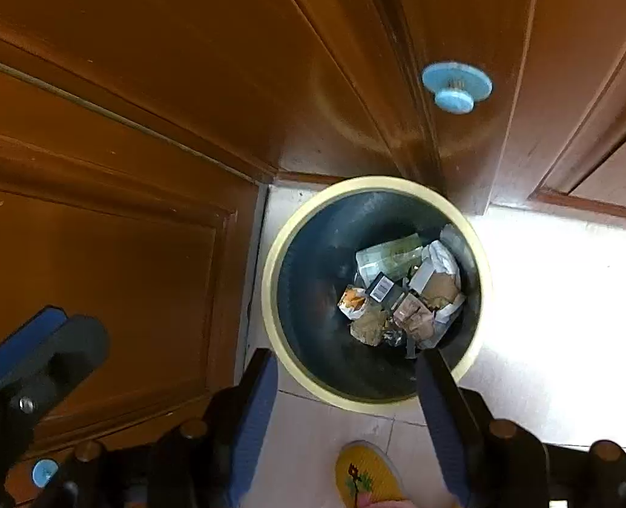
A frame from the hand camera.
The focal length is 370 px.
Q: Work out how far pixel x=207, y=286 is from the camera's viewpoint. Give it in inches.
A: 21.1 in
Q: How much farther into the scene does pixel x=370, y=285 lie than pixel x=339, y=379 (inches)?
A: 4.6 in
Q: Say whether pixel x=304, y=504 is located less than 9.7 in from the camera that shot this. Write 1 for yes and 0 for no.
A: 0
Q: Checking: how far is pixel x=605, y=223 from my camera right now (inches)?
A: 16.7 in
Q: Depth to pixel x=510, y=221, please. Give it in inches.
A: 20.0 in
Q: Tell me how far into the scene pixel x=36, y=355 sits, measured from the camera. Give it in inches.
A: 3.4 in
